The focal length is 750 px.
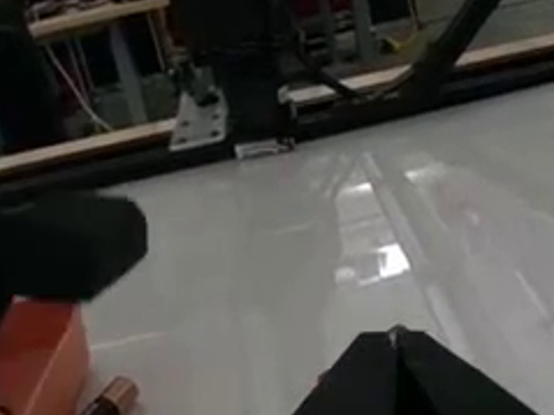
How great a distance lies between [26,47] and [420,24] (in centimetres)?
238.5

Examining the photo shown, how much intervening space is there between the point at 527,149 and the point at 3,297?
396 millimetres

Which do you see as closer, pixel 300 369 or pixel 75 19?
pixel 300 369

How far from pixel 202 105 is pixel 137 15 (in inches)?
97.14

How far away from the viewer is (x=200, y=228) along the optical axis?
550mm

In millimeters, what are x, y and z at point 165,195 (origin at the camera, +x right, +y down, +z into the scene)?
(-91, -9, 625)

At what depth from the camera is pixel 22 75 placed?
1657 millimetres

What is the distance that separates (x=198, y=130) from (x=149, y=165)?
59mm

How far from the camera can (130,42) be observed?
321.8 cm

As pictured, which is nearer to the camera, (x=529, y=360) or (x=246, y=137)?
(x=529, y=360)

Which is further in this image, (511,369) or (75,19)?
(75,19)

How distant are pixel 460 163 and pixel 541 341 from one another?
0.23m

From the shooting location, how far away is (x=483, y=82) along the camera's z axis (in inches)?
26.41

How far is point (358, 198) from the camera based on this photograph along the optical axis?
537mm

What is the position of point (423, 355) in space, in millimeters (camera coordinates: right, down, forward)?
(19, 19, 94)

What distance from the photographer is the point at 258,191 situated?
0.59 metres

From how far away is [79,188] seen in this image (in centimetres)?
68.6

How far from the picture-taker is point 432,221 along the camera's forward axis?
480 millimetres

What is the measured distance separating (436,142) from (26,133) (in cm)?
131.8

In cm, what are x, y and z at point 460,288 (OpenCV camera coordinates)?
(9.9, 4.4, 40.1)

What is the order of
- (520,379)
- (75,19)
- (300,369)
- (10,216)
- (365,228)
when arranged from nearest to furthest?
(10,216) → (520,379) → (300,369) → (365,228) → (75,19)

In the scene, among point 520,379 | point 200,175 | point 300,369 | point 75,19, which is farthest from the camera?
point 75,19

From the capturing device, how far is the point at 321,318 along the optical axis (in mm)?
402
